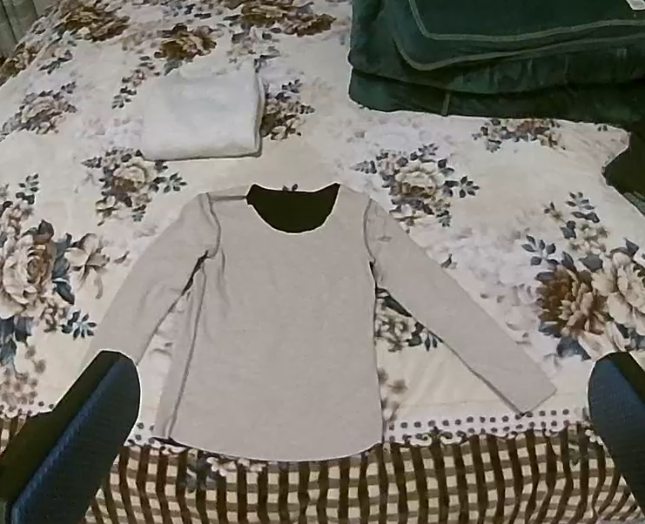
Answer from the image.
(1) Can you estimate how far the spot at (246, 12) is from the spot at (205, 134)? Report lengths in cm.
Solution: roughly 45.2 cm
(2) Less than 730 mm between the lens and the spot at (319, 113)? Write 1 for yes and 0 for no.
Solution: 0
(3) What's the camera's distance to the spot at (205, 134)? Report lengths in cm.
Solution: Maybe 91.0 cm.
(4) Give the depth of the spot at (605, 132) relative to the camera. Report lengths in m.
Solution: I'd say 0.906 m.
